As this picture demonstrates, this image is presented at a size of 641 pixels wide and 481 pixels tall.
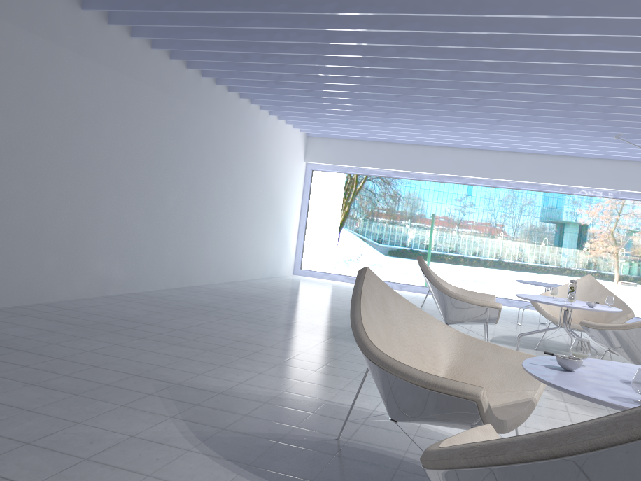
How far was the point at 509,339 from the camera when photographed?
6.32m

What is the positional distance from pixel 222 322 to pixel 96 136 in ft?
6.60

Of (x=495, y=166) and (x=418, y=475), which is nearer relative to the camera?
(x=418, y=475)

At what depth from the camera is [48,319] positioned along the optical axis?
4.48 m

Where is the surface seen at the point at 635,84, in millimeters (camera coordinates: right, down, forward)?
(2786, -1381, 5525)

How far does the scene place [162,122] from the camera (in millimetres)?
6512

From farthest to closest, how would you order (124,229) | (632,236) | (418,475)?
(632,236) → (124,229) → (418,475)

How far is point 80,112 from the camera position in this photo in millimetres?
5304

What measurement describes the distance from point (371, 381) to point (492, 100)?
13.9ft

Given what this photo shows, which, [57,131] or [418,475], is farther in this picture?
[57,131]

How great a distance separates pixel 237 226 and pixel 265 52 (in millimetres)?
3249

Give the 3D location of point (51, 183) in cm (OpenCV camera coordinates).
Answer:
(-220, -47, 507)

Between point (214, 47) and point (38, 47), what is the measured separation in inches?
66.7

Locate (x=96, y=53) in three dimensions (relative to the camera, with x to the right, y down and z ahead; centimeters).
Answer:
(-195, -162, 540)

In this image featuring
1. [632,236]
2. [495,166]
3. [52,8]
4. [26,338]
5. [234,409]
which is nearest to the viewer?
[234,409]

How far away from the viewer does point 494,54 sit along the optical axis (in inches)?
205

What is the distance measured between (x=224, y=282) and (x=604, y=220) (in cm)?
696

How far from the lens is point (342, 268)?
492 inches

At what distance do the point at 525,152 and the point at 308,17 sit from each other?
5.87 meters

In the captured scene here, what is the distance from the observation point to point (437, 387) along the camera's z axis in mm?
1961

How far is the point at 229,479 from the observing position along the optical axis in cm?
213

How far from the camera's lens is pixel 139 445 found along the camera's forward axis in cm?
234
